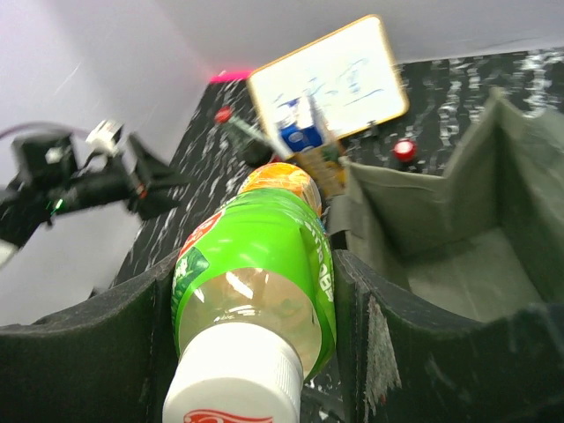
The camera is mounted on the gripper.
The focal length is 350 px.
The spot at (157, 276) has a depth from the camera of 10 cm.
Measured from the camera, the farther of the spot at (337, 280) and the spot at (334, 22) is the spot at (334, 22).
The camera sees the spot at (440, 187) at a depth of 37 cm.
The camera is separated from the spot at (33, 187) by 46 cm.
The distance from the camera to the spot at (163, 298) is 10 cm.
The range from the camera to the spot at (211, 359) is 8 cm.
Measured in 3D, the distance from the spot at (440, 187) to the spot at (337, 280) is 29 cm.
